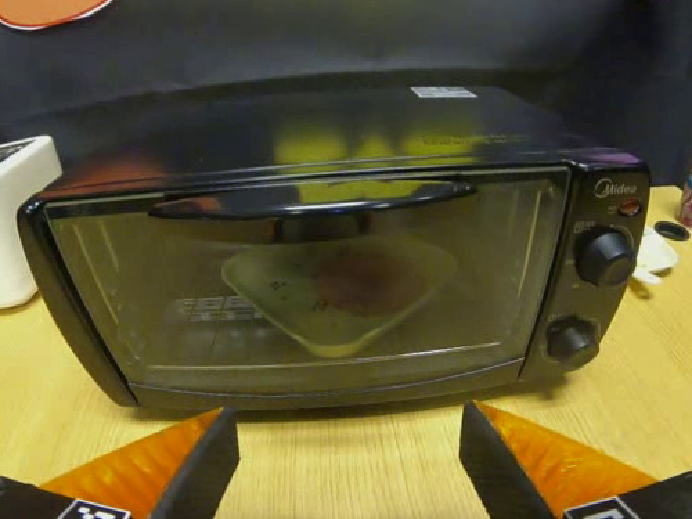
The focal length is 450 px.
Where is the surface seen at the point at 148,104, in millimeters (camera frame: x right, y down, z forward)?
(-267, -232, 519)

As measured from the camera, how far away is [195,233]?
0.560ft

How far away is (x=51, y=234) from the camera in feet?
0.57

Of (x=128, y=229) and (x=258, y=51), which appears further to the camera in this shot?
(x=258, y=51)

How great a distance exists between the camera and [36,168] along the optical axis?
40.5 cm

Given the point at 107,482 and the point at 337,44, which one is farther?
the point at 337,44

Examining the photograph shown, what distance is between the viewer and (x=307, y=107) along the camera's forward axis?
0.29 m

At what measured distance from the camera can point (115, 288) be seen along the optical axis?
0.20 m

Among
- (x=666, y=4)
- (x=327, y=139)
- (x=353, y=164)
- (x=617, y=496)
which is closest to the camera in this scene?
(x=617, y=496)

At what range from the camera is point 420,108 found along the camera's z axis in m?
0.27

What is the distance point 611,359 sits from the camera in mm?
288

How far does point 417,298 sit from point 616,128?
63.3 centimetres

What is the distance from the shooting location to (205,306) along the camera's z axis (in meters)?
0.21

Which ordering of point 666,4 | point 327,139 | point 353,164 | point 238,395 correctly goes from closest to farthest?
point 353,164
point 327,139
point 238,395
point 666,4

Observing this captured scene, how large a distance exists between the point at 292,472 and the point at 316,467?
0.58 inches

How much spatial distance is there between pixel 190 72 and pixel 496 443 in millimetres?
573

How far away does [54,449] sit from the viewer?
23.4cm

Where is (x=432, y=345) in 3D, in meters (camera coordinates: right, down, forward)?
(0.047, 0.054, 0.234)

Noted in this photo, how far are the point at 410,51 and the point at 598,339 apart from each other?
47.6cm

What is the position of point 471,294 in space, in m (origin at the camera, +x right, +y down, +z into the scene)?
(0.062, 0.020, 0.214)

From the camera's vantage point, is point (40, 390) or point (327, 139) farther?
point (40, 390)

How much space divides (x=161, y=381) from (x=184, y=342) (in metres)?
0.04

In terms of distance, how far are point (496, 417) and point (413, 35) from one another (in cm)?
55.0
